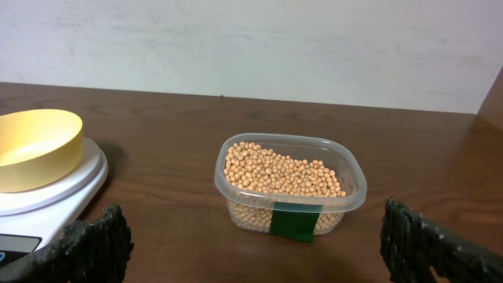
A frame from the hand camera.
- Suppose the gripper extends 0.09 meters forward. Do the fingertips end up beyond the point level with the bowl at (41, 133)? Yes or no?
= no
- To keep away from the bowl at (41, 133), should the gripper head left or head right?
= right
- From the camera's view, does the gripper sit left or right of the scale at (41, 209)?
= right
- To get to the scale at (41, 209), what vertical direction in the photo does the bowl at (41, 133) need to move in?
= down
